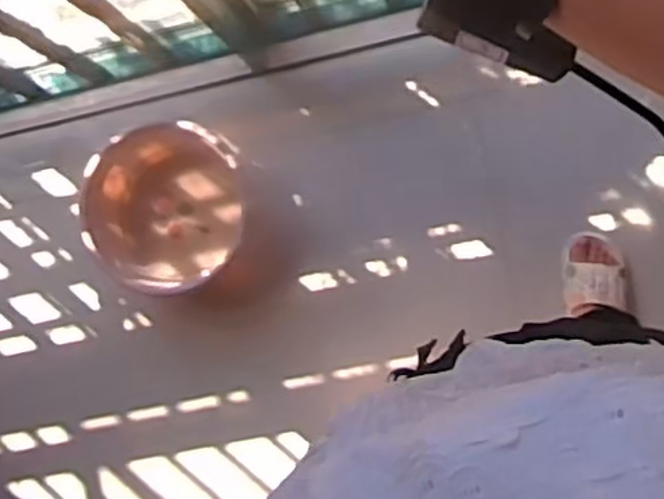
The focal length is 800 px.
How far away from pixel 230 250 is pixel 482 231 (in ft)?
1.44

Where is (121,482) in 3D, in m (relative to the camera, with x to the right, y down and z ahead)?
(-0.394, 0.436, 1.512)

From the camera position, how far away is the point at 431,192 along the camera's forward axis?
142.0 centimetres

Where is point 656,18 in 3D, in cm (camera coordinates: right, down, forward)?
(11.3, -8.0, 27.9)

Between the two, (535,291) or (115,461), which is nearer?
(535,291)

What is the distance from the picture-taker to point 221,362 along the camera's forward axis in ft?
4.89

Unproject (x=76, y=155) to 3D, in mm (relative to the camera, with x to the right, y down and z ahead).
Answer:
(-514, -188, 1630)

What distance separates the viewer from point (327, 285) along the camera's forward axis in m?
1.44

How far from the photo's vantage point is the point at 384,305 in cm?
142.7

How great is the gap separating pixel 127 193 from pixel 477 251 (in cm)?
63.3

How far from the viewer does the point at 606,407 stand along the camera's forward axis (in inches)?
10.62

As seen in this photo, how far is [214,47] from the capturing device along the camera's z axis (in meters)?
1.38

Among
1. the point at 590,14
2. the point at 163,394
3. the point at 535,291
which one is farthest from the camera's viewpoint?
the point at 163,394

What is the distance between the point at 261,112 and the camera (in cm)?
145.8

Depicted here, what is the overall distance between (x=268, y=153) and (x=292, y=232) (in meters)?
0.15

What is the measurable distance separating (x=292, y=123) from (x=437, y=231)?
0.32 m

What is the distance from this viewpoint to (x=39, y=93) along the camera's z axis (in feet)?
4.82

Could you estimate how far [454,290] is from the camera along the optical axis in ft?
4.58

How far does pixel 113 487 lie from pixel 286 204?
0.63m

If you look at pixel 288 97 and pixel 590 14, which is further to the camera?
pixel 288 97

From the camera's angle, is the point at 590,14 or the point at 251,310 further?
the point at 251,310

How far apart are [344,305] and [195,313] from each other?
10.83 inches

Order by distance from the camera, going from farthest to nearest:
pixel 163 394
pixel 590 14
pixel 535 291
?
1. pixel 163 394
2. pixel 535 291
3. pixel 590 14
